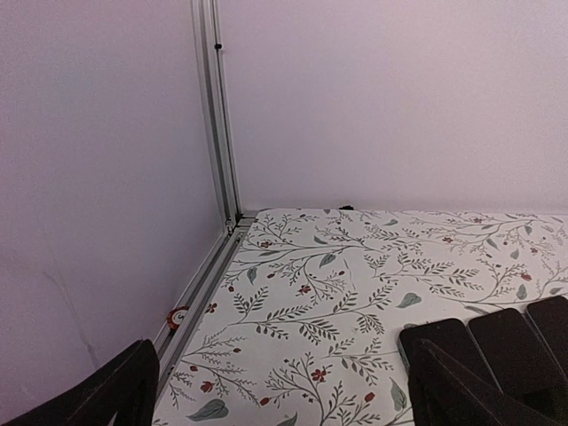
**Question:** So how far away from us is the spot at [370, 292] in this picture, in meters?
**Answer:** Approximately 0.315 m

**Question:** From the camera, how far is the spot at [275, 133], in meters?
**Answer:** Approximately 0.475 m

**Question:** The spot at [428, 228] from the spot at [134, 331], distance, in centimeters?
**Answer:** Approximately 41.6 cm

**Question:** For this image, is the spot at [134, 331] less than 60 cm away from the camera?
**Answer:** Yes

